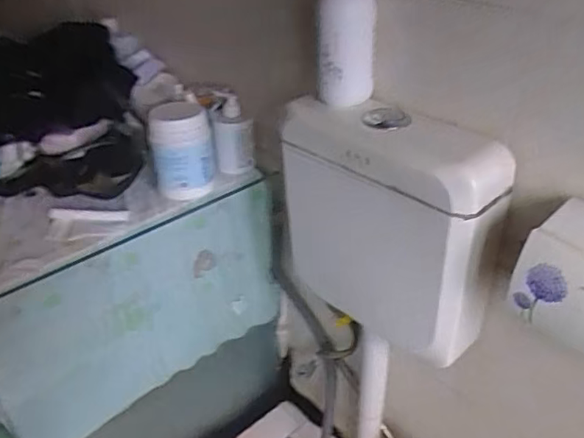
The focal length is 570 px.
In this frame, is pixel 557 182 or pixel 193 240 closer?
pixel 557 182

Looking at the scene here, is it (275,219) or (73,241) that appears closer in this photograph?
(73,241)

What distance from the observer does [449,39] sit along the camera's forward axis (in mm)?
714

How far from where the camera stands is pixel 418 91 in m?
0.779

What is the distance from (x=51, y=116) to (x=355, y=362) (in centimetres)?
77.4

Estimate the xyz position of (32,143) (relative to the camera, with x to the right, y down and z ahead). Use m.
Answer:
(-0.507, -0.147, 1.145)

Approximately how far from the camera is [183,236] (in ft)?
3.413

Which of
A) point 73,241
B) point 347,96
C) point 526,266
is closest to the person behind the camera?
point 526,266

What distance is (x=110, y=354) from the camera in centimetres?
106.7

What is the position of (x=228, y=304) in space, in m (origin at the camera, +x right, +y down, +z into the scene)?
(-0.136, 0.185, 1.235)

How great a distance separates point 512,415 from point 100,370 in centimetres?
74.4

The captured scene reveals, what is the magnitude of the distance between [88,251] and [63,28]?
80.5 cm

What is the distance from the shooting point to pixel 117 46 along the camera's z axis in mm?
1332

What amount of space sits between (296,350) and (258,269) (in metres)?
0.270

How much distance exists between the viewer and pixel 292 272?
1.213m

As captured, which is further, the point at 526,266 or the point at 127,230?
the point at 127,230

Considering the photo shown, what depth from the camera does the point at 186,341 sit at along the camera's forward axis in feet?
3.787

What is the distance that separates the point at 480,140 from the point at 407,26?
7.14 inches

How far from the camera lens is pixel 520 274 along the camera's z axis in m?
0.638

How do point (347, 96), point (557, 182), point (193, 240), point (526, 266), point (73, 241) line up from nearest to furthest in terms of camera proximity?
point (526, 266) → point (557, 182) → point (347, 96) → point (73, 241) → point (193, 240)

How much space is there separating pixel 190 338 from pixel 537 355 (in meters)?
0.659

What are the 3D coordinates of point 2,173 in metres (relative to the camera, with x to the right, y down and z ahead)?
(-0.569, -0.090, 1.153)

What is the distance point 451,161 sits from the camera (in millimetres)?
722
